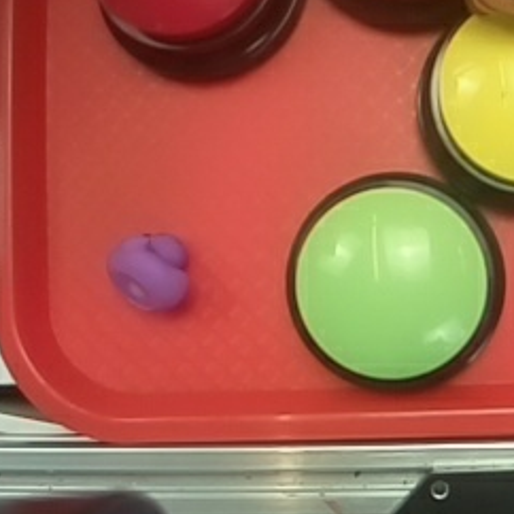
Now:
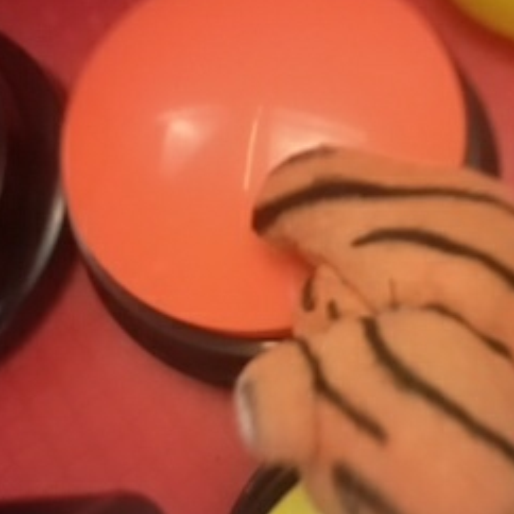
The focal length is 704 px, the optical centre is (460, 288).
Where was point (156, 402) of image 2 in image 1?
[365, 47]
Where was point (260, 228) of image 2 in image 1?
out of view
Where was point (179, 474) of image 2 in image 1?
[386, 77]
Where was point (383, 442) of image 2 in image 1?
out of view
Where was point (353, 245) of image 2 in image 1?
out of view
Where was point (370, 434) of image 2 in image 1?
out of view
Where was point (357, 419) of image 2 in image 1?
out of view
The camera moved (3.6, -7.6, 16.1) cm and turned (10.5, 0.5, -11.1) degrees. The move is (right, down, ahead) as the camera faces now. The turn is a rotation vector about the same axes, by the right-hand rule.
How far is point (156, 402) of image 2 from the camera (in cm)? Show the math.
In image 1: (365, 47)
Lens distortion: too large to triangulate
Depth by eye ≈ 14.3 cm
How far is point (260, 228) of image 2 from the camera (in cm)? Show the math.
In image 1: out of view, so can't triangulate
Depth by eye ≈ 10.1 cm
